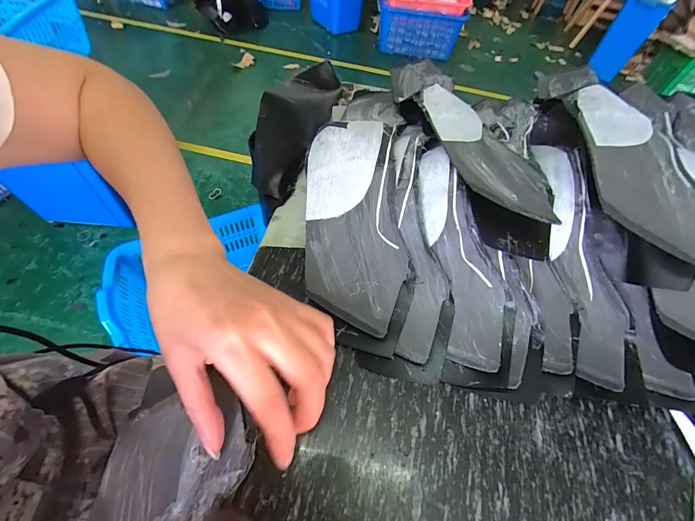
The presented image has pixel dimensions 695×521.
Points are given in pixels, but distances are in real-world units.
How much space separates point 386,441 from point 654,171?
0.894 feet

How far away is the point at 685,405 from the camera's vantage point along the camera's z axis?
0.209 meters

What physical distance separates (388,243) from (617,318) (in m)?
0.177

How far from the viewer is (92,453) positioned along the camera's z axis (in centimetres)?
29.5

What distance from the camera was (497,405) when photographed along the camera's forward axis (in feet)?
0.721

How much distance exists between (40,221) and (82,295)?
0.420 metres

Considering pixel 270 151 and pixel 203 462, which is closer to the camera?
pixel 203 462

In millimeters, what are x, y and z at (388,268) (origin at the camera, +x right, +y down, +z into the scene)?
(33, 7, 255)

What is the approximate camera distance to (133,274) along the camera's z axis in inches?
41.25

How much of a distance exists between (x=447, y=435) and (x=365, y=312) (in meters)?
0.096

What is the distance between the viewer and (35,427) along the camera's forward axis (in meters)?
0.238

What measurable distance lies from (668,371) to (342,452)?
0.229 m

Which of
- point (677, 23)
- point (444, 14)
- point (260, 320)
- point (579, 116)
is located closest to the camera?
point (260, 320)

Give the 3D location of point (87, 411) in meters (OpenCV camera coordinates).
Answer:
(-0.256, 0.149, 0.318)

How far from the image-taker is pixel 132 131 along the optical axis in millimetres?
278

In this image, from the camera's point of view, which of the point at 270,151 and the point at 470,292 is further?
the point at 270,151

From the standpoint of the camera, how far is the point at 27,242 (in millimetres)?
1211

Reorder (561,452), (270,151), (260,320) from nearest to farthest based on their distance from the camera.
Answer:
(260,320)
(561,452)
(270,151)

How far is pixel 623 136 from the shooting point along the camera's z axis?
0.249 meters

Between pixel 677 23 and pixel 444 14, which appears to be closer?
pixel 444 14

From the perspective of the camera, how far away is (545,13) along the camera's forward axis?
6.102ft

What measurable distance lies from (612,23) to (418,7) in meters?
0.973

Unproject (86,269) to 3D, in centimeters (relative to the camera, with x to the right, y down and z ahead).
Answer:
(-93.5, 3.1, 115.3)
